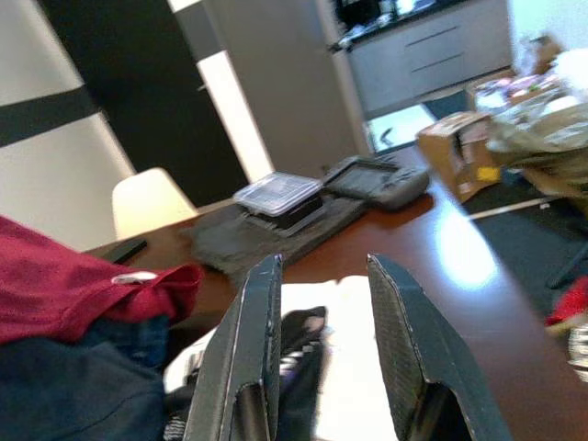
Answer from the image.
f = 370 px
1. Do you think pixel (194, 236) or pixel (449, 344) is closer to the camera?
Pixel (449, 344), it seems.
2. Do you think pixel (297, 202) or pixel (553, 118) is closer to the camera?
Pixel (297, 202), it seems.
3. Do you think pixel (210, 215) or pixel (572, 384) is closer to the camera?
Pixel (572, 384), it seems.
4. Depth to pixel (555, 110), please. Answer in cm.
Approximately 137.3 centimeters.
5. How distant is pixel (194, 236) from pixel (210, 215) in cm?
Close to 8.2 centimeters.
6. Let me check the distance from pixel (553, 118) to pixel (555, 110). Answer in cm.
My estimate is 4.0 centimeters.
